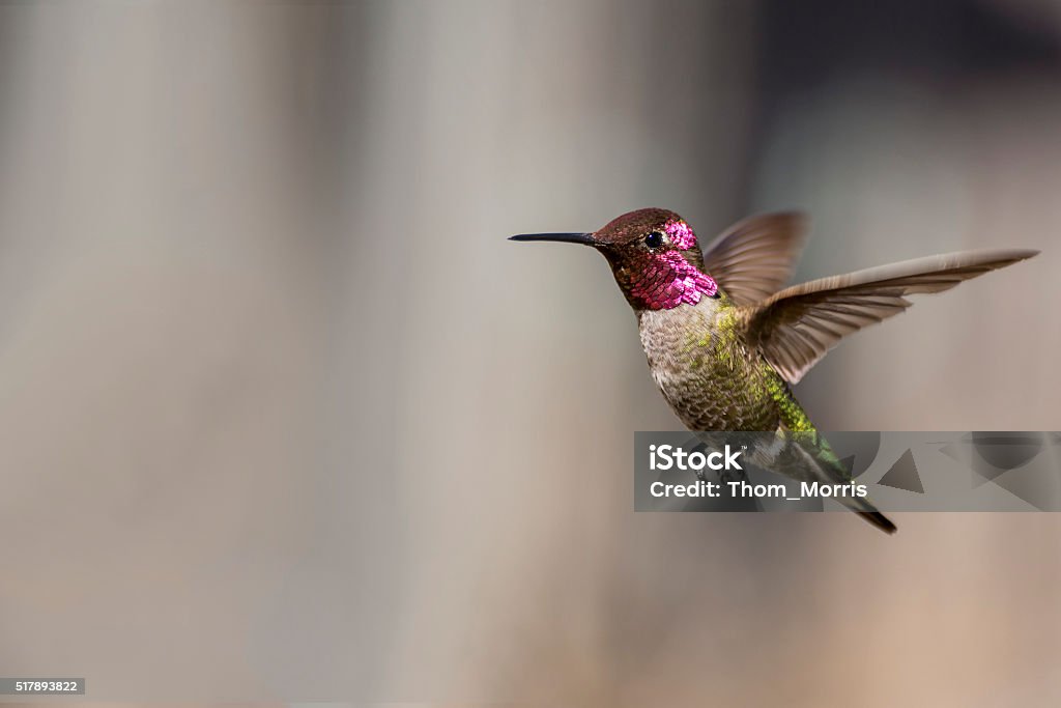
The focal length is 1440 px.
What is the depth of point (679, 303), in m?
0.280
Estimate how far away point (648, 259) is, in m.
0.268
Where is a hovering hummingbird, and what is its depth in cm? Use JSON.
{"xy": [753, 323], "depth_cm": 29.2}
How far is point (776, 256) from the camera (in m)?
0.336
